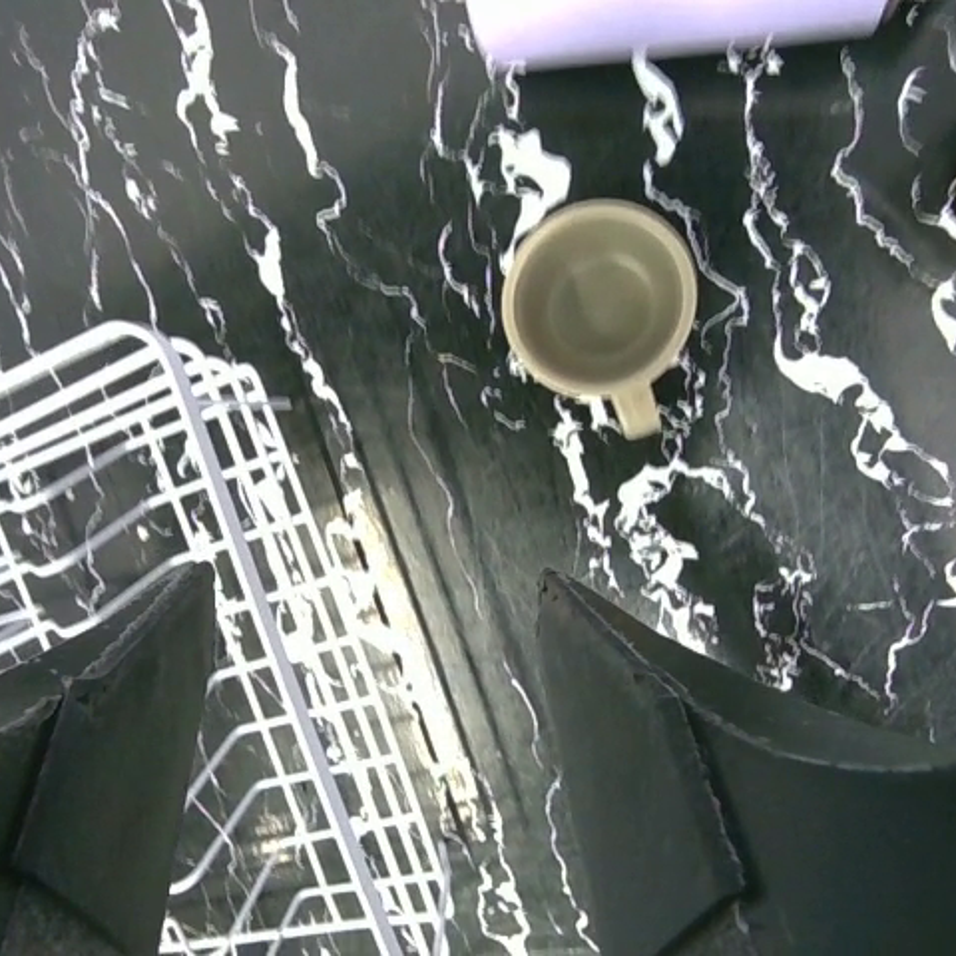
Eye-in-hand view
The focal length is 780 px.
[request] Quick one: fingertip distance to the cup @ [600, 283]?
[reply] The cup @ [600, 283] is 0.214 m away.
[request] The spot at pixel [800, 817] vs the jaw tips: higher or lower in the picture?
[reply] In the picture, the spot at pixel [800, 817] appears lower than the jaw tips.
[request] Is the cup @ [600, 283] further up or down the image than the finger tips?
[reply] In the image, the cup @ [600, 283] appears further up.
